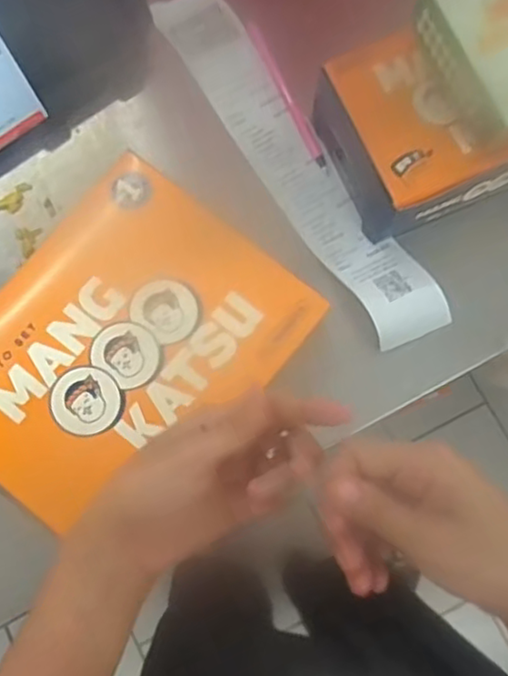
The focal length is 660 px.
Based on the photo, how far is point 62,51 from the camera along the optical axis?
0.466m

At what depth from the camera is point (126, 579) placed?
12.42 inches

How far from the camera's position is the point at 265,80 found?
1.662ft

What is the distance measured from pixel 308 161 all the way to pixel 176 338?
6.93 inches

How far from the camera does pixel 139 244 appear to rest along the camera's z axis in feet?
1.400

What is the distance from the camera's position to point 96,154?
0.489 metres

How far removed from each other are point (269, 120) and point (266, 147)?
0.86 inches

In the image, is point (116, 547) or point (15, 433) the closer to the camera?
point (116, 547)

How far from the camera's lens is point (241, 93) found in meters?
0.505

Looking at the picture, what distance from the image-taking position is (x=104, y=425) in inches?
15.44

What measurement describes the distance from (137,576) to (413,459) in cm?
14.8

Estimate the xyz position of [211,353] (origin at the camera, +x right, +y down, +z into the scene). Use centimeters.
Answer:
(-2.7, 1.0, 41.1)

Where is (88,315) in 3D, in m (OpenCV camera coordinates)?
(-0.105, -0.014, 0.412)

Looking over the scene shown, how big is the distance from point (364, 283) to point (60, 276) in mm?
204

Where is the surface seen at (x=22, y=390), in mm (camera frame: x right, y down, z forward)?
(-143, 33, 394)

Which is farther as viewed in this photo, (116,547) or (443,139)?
(443,139)

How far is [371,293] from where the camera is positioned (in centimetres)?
45.4

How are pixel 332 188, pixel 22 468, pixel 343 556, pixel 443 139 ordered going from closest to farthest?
1. pixel 343 556
2. pixel 22 468
3. pixel 443 139
4. pixel 332 188

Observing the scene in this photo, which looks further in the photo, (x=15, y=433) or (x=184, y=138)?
(x=184, y=138)

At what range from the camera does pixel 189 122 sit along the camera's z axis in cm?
50.1

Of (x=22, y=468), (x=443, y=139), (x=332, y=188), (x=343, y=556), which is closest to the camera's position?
(x=343, y=556)

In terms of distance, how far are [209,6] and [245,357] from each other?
0.286 metres

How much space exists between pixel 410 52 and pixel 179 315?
22.7 centimetres
